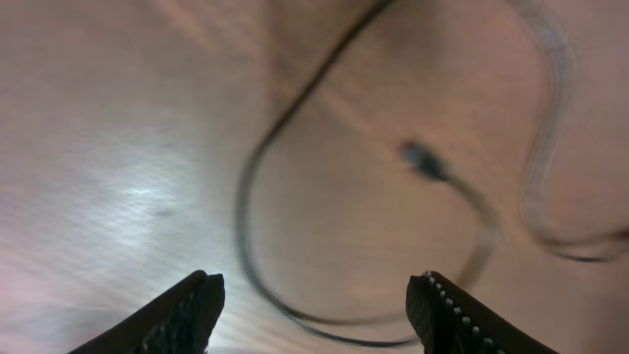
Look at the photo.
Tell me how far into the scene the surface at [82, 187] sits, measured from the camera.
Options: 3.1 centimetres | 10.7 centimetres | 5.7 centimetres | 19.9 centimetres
19.9 centimetres
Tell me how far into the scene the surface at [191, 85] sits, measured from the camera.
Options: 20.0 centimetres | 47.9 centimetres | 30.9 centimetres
20.0 centimetres
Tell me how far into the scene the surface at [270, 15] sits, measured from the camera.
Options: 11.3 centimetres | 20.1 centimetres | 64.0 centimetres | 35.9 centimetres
20.1 centimetres
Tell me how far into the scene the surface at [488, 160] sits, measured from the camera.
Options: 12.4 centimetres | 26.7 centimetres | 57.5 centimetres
26.7 centimetres
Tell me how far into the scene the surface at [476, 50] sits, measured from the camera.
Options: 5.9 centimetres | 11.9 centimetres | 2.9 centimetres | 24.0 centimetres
24.0 centimetres
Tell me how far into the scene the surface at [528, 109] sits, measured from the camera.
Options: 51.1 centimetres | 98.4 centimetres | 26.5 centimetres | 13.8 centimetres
26.5 centimetres
